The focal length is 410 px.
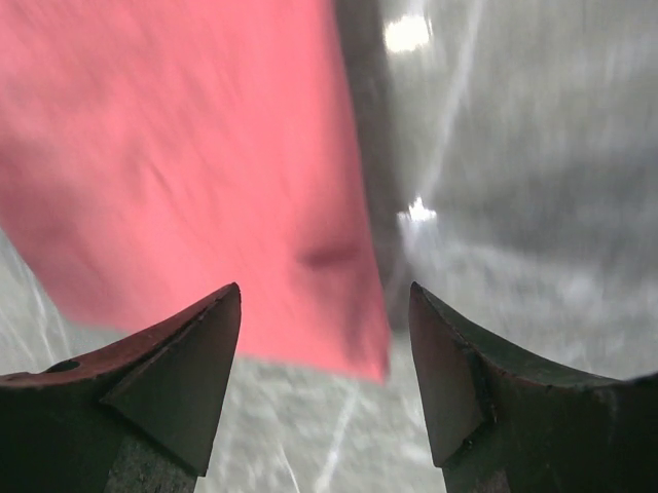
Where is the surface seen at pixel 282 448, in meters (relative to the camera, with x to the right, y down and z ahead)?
(-0.040, 0.148, 0.291)

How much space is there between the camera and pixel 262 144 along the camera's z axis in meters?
0.175

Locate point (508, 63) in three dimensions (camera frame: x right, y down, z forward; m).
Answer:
(0.058, -0.062, 0.137)

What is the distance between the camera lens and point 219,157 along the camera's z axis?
186 mm

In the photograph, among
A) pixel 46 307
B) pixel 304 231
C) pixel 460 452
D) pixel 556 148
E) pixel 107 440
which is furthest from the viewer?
pixel 46 307

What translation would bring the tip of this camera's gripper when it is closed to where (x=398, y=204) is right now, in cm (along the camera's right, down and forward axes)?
(3.2, -3.5, 2.6)

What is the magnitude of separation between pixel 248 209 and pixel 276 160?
3.0cm

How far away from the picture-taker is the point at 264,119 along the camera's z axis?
0.556 feet

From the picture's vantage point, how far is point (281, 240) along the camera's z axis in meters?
0.194

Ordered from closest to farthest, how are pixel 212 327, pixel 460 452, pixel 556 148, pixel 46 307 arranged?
pixel 460 452 < pixel 212 327 < pixel 556 148 < pixel 46 307

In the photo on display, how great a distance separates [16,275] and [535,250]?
39.6cm

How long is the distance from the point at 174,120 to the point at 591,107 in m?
0.169

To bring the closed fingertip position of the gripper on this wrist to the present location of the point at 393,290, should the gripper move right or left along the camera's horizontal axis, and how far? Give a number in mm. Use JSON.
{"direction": "right", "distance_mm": 32}

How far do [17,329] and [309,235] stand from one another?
367mm

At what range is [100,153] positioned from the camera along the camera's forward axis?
20.9cm

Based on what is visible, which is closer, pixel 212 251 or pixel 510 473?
pixel 510 473

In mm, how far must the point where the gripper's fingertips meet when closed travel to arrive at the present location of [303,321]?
69

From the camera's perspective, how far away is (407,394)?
220mm

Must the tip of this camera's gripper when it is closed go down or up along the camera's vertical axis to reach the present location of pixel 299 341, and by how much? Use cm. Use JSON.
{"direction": "down", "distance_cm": 3.5}

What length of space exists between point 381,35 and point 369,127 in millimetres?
34

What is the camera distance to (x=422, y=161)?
0.163 meters

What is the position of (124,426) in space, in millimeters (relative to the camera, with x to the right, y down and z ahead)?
(-37, 32, 70)

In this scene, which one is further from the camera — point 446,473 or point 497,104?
point 497,104

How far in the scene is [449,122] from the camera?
153 mm

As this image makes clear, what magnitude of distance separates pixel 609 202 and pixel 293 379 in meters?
0.193

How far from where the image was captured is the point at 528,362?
7.9 centimetres

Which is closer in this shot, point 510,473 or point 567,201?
point 510,473
